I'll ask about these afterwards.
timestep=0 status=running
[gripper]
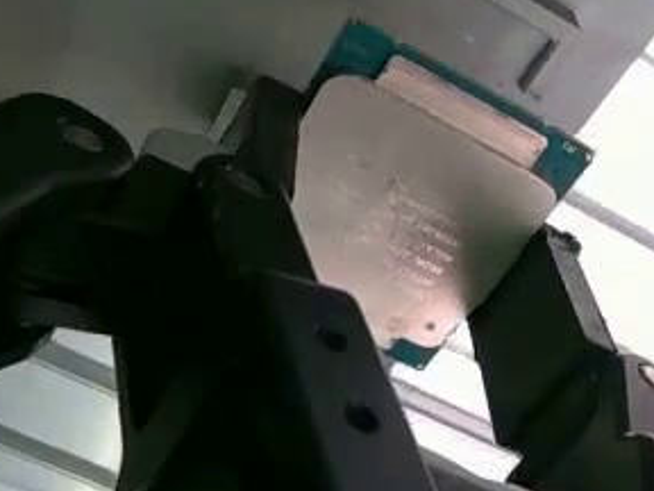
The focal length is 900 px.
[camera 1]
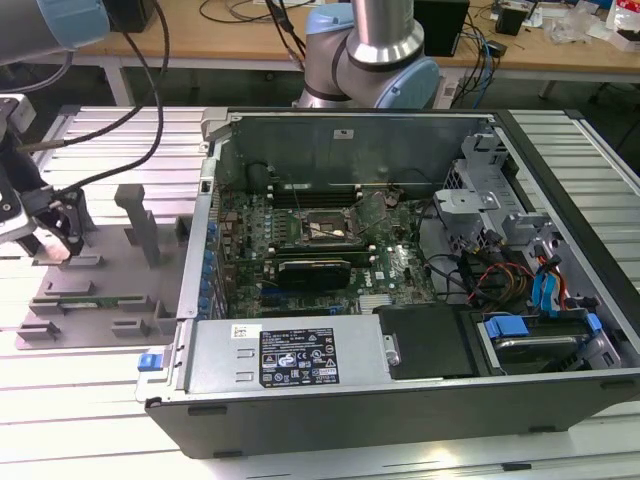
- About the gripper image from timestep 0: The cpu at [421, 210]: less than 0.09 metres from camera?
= No.
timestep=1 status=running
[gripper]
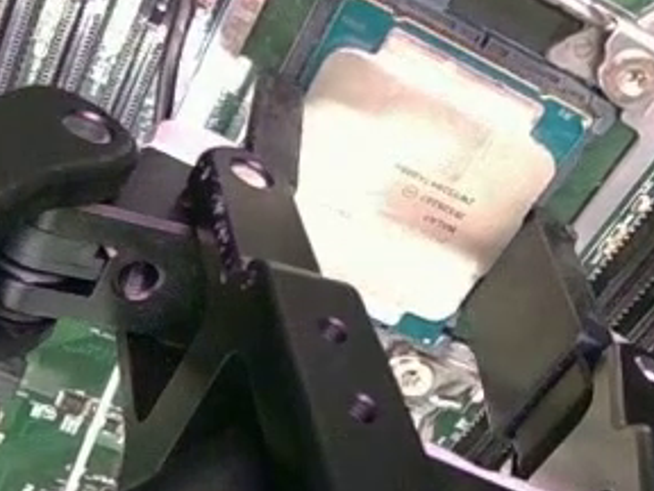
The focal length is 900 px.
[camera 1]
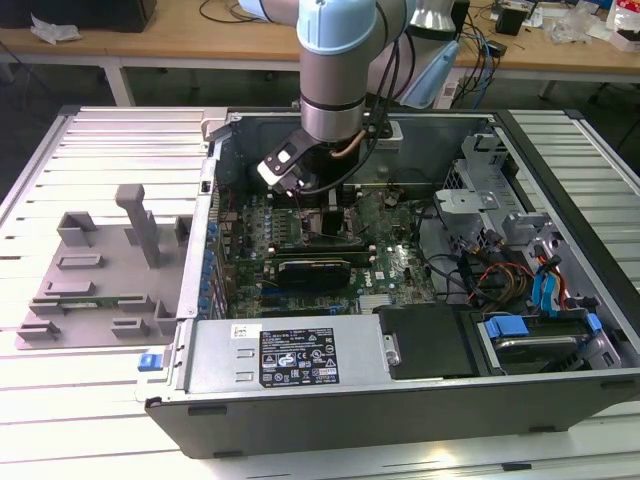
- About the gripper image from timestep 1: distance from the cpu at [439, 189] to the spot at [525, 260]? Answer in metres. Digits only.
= 0.019
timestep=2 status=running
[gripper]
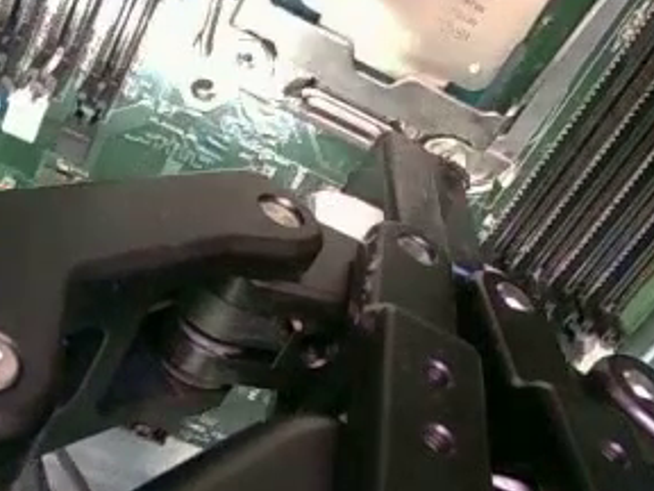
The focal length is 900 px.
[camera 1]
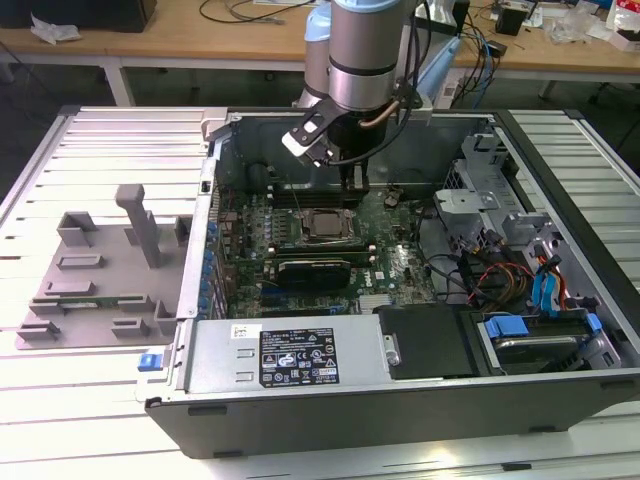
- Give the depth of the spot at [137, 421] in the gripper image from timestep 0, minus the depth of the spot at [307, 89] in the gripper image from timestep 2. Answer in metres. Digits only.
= -0.085
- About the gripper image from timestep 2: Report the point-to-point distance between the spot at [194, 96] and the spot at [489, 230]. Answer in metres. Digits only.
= 0.073
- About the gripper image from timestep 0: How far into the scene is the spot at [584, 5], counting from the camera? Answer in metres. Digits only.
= 0.190
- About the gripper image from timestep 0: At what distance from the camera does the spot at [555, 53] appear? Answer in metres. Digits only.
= 0.184
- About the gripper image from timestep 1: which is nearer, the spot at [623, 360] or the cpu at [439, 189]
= spot at [623, 360]
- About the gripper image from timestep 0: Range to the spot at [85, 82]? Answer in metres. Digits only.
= 0.207
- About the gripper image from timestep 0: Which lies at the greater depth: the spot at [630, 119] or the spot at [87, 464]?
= spot at [87, 464]
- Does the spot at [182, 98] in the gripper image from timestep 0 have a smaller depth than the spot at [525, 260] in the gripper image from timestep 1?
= No.
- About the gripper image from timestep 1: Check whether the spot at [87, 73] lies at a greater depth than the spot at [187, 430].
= Yes.
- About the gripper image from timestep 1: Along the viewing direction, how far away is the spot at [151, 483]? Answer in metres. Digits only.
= 0.074
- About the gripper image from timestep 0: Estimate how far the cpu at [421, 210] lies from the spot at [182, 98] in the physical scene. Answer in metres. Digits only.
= 0.086
